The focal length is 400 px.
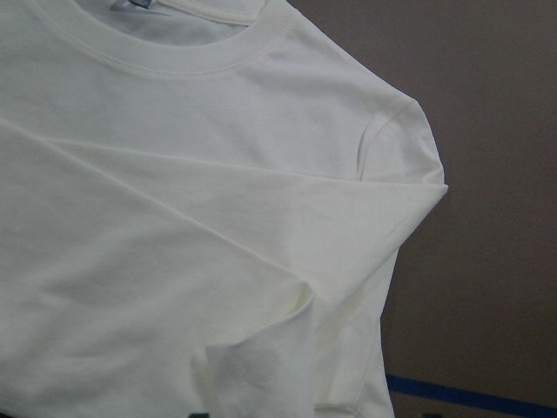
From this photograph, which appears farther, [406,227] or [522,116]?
[522,116]

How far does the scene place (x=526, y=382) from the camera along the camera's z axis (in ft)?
0.960

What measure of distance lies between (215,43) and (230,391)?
0.751 feet

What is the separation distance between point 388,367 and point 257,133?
18.0cm

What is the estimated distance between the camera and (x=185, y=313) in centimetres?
23.7

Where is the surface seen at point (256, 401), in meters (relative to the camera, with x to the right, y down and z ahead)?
(-0.013, 0.108, 0.225)

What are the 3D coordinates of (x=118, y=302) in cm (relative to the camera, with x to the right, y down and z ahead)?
(-9.1, 5.4, 22.8)

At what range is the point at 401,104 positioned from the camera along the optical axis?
317 mm

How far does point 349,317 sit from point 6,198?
0.714 feet

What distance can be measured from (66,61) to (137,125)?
2.35 inches

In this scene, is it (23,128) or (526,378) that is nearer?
(23,128)

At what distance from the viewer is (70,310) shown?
22.0cm

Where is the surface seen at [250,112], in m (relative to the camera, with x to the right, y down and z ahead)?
(-0.020, -0.066, 0.281)

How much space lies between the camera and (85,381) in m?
0.212

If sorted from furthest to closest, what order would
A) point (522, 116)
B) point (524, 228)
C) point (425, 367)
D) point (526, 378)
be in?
point (522, 116) → point (524, 228) → point (526, 378) → point (425, 367)

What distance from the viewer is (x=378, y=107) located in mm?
313

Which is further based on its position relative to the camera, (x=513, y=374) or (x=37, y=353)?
(x=513, y=374)

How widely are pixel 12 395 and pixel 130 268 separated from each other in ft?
0.272

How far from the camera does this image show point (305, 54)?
1.004ft

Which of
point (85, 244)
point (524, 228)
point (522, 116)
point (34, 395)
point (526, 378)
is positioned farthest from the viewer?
point (522, 116)

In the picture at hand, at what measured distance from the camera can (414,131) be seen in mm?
316

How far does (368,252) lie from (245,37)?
7.07 inches

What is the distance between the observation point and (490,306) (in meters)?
0.299
